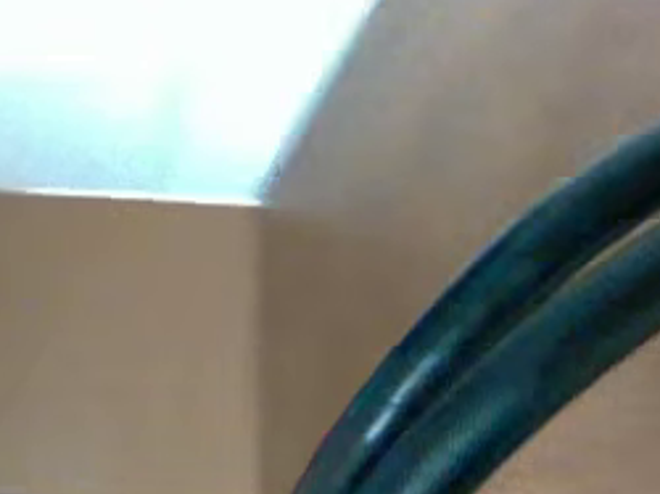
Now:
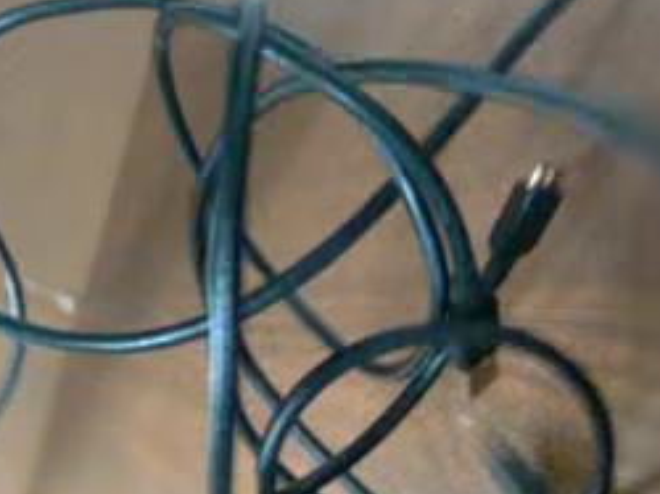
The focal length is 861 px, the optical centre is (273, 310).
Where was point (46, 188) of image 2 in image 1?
[191, 446]
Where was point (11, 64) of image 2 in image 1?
[129, 339]
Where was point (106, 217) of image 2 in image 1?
[257, 457]
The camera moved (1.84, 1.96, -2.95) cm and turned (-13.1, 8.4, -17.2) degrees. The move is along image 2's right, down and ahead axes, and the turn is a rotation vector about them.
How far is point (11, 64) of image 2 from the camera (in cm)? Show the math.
Match in image 1: (129, 339)
Lens distortion: small
Without the rotation = (129, 339) rotated by (13.1, -8.4, 17.2) degrees = (19, 73)
Shift in y = 73 − 64 = 9 px, too small to triangulate
Depth ≈ 95.2 cm
